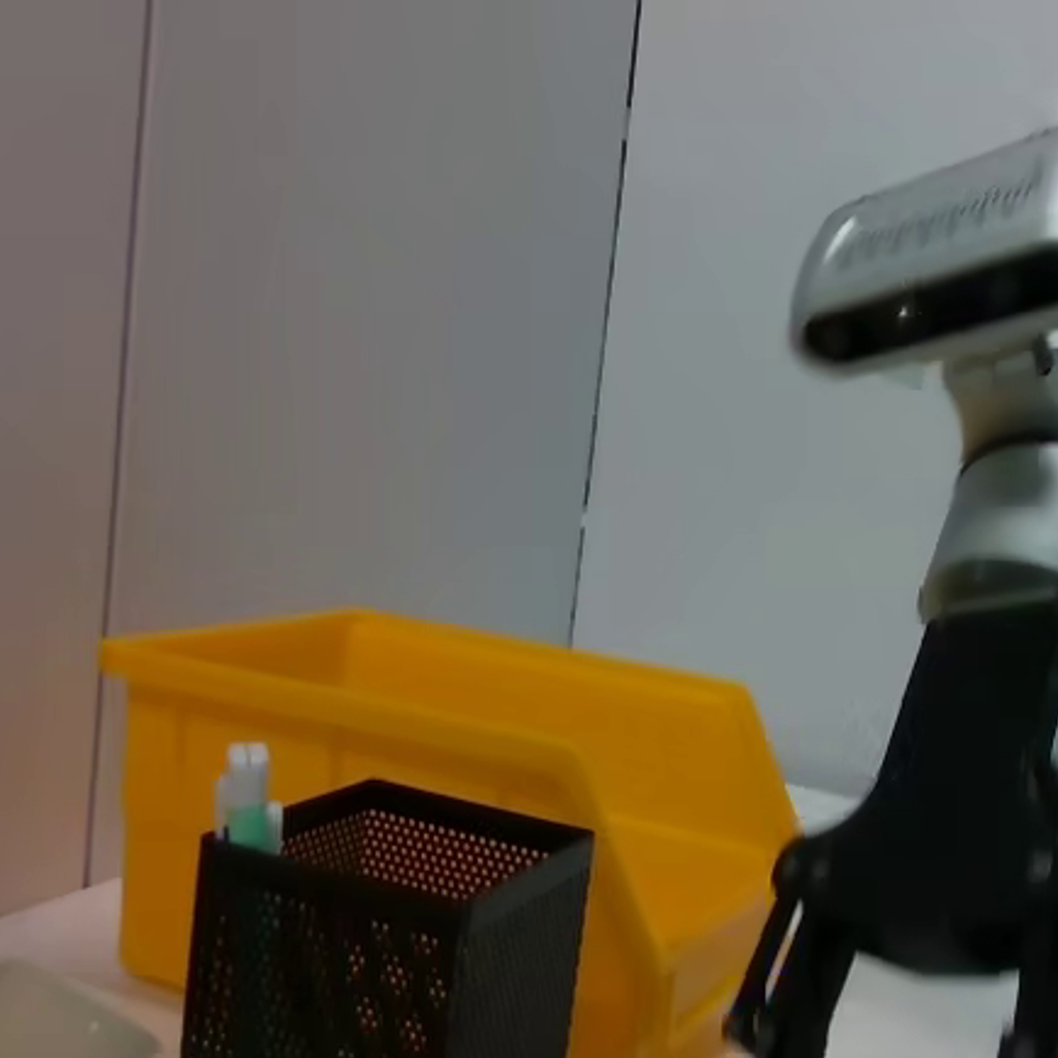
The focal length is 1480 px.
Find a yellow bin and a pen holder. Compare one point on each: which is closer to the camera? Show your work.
Yellow bin: pixel (649, 756), depth ≈ 57.4 cm
Pen holder: pixel (383, 976), depth ≈ 33.9 cm
Depths: 33.9 < 57.4
Closer: pen holder
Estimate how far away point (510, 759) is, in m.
0.449
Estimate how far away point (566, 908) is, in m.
0.383
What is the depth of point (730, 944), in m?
0.504
